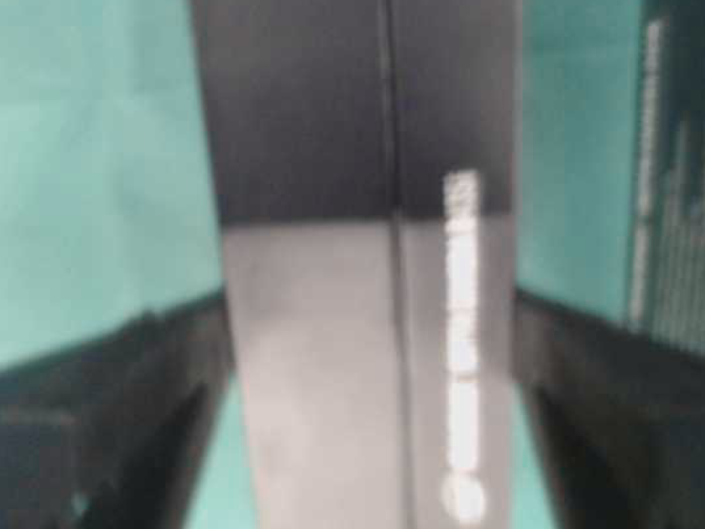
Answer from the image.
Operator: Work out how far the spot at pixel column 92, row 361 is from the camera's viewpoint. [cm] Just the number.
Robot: 11.5
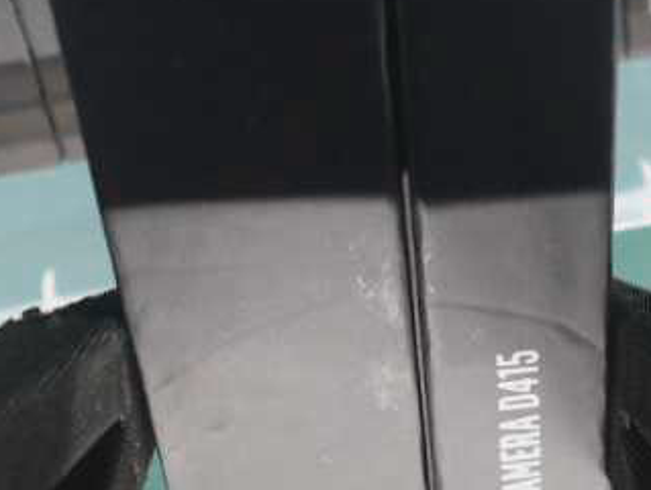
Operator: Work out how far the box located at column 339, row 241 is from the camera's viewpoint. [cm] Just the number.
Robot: 13.6
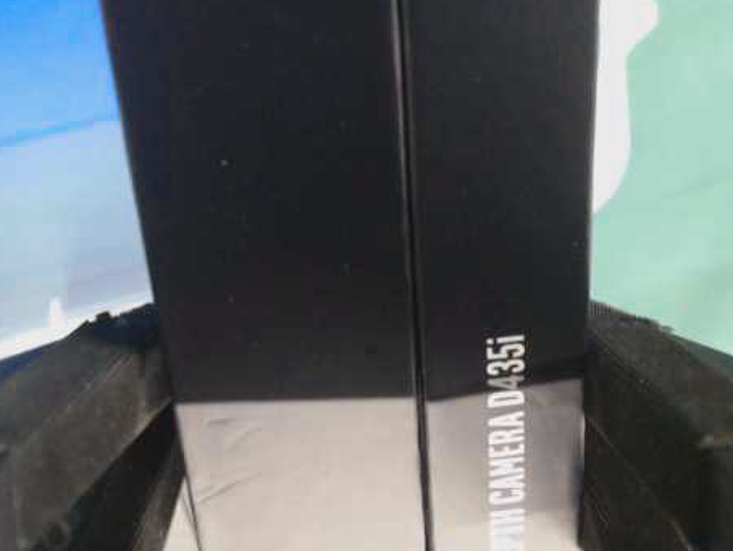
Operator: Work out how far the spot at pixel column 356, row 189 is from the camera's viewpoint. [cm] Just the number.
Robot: 12.2
